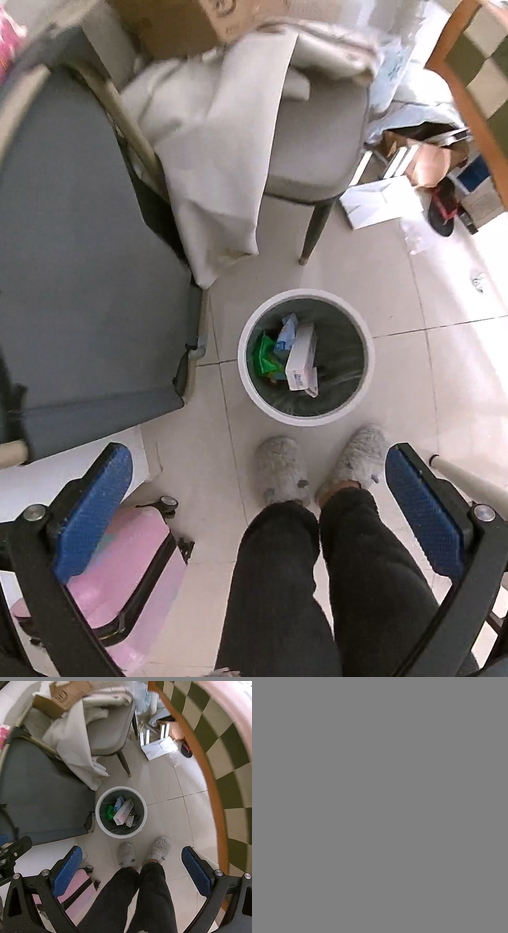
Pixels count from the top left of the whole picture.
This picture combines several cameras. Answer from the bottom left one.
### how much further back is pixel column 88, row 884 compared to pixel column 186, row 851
Around 56.3 centimetres deeper.

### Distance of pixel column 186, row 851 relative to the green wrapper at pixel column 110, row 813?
They're about 55.4 centimetres apart.

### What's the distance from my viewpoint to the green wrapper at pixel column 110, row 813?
Roughly 63.0 centimetres from the viewpoint.

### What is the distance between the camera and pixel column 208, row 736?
Pixel column 208, row 736 sits about 18.2 centimetres away.

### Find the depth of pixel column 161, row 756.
It's roughly 77.8 centimetres from the lens.

